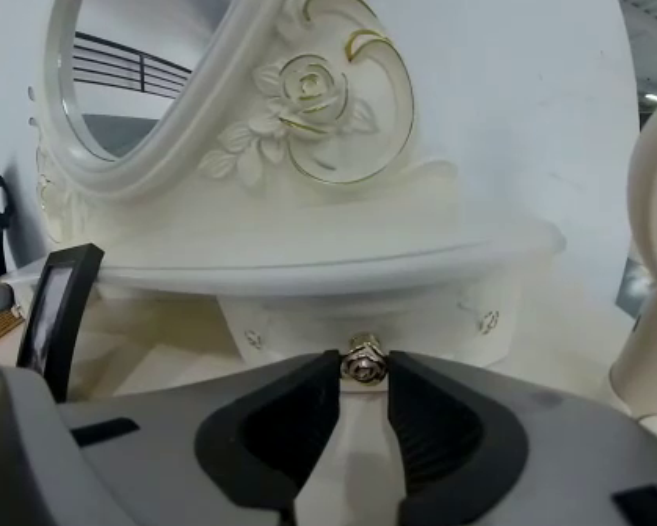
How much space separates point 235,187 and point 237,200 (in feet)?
0.041

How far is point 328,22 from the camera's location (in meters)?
0.145

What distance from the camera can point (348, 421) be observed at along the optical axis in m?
0.123

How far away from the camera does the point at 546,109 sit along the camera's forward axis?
155 millimetres

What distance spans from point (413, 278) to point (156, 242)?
31.1 centimetres

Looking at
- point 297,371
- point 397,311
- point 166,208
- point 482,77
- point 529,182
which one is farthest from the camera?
point 166,208

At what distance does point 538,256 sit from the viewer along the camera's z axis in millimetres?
78

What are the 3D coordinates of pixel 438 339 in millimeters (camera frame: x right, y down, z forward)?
(58, 43, 118)

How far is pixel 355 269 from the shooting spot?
0.086 m

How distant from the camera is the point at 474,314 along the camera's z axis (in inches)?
4.44

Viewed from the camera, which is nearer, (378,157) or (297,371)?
(297,371)

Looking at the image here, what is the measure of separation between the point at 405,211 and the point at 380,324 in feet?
0.387

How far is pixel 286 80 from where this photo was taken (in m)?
0.165

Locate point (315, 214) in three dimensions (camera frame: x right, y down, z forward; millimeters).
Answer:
(-12, -45, 218)

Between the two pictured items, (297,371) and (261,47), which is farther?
(261,47)

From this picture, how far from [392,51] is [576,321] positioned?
0.850 ft

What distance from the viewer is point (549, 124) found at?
0.161 metres

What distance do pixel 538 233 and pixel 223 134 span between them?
0.258m

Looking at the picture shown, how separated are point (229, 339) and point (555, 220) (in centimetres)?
35.5

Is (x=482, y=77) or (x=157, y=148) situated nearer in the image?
(x=482, y=77)

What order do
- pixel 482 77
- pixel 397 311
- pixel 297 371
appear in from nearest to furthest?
pixel 297 371 < pixel 397 311 < pixel 482 77

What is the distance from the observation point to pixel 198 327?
21.8cm

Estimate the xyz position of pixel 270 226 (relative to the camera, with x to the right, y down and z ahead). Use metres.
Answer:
(-0.058, -0.035, 0.232)
